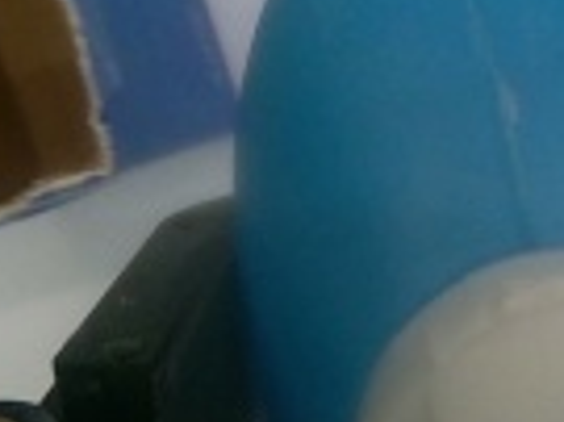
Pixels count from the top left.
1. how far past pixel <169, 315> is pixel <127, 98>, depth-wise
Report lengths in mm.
by 169 millimetres
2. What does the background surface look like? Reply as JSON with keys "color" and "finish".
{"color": "whitish grey", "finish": "plain"}
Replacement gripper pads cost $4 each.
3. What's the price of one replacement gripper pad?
One replacement gripper pad costs $4.
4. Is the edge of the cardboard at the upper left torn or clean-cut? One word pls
Torn
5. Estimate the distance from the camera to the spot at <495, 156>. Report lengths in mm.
It's about 79 millimetres away.
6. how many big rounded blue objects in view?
Just one
